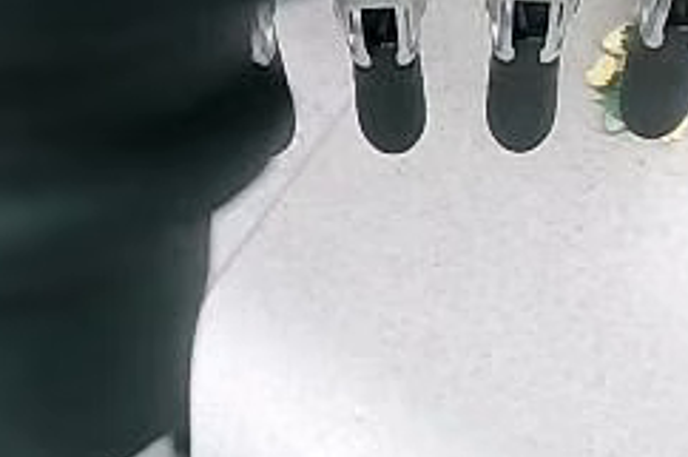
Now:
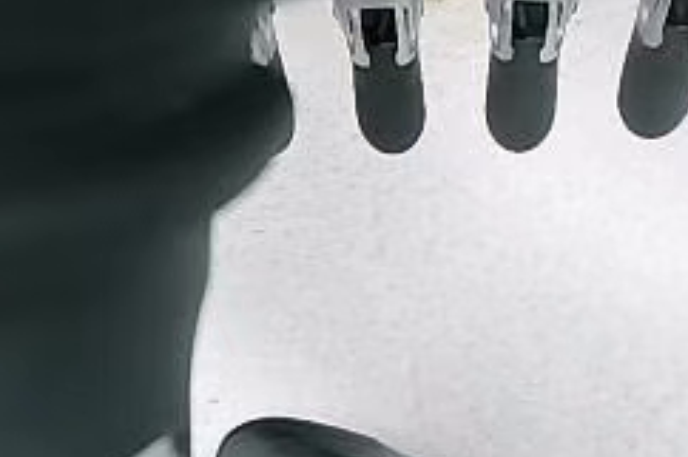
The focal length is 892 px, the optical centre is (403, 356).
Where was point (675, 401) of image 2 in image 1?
out of view
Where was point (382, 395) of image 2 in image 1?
out of view
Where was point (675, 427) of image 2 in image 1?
out of view
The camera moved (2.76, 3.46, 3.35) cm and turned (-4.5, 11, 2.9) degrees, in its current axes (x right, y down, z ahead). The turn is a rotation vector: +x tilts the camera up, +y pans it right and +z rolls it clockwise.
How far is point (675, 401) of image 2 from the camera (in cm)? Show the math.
In image 1: out of view, so can't triangulate
Estimated depth ≈ 56.8 cm
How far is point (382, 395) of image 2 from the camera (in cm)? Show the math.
In image 1: out of view, so can't triangulate
Estimated depth ≈ 56.8 cm
